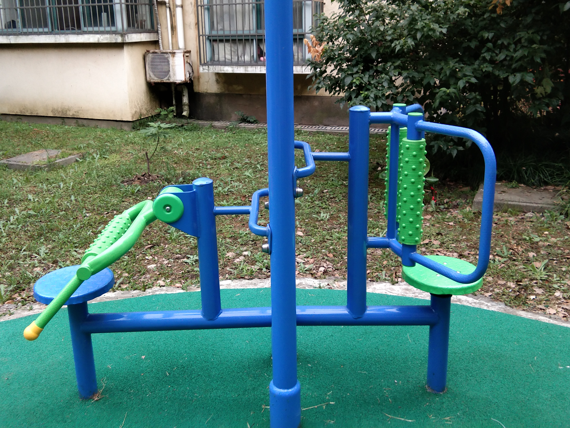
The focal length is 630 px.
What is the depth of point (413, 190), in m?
2.276
